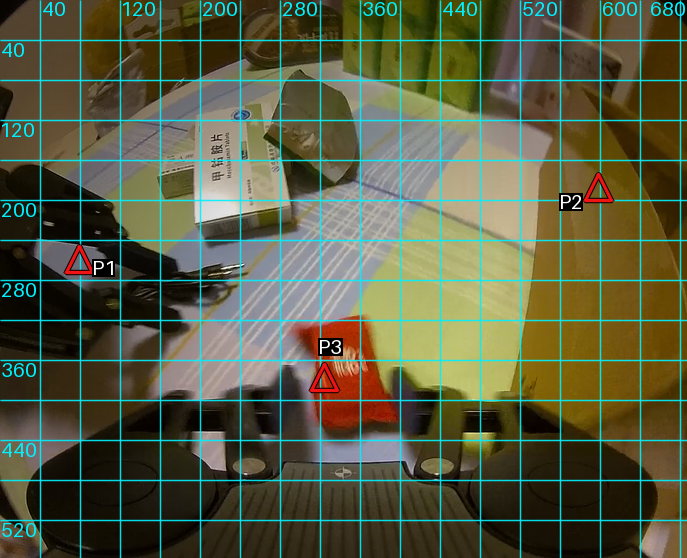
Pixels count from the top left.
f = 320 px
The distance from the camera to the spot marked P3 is 137 mm.
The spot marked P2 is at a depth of 122 mm.
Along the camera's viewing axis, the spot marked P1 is 215 mm out.
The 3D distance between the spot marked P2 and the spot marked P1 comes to 379 mm.
